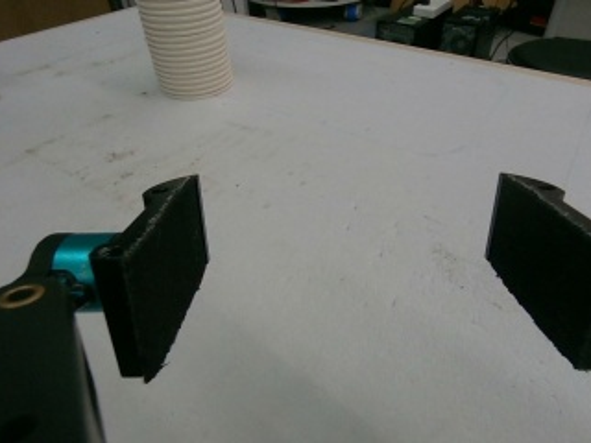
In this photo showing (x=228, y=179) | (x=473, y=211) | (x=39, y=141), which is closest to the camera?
(x=473, y=211)

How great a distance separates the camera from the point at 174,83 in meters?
0.376

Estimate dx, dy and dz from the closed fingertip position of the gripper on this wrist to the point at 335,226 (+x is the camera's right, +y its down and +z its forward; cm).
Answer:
(0.9, -0.4, 12.6)

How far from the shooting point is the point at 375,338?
18.0 cm

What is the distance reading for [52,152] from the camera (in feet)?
1.056

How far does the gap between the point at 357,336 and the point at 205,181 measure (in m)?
0.154

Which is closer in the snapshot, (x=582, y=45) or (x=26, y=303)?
(x=26, y=303)

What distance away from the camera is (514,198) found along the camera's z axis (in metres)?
0.097

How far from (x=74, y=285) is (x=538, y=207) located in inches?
3.94

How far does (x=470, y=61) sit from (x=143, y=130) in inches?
13.25

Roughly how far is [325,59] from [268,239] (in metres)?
0.286

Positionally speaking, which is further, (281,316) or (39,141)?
(39,141)

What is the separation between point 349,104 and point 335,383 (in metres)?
0.261

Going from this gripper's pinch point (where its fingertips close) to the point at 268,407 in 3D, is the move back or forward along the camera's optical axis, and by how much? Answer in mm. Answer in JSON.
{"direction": "forward", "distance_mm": 49}

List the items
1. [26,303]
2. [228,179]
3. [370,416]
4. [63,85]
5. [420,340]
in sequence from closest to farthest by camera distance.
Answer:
[26,303] < [370,416] < [420,340] < [228,179] < [63,85]

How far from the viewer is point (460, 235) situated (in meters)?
0.226

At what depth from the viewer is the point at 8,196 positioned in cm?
28.0

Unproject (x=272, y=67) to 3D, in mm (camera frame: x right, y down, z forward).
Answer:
(-24, -166, 434)

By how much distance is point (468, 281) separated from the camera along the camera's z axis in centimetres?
20.0

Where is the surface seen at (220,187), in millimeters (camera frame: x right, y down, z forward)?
(-50, -23, 273)

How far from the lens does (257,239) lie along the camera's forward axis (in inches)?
9.20

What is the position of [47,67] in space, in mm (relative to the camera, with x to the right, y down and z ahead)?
(-282, -176, 468)

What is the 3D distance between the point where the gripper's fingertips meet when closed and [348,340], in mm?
84

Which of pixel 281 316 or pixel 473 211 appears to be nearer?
pixel 281 316

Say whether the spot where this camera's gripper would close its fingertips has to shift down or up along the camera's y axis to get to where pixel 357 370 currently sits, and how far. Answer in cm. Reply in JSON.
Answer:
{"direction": "down", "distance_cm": 5.7}

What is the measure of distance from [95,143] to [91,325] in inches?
7.31

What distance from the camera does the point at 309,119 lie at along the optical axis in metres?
0.340
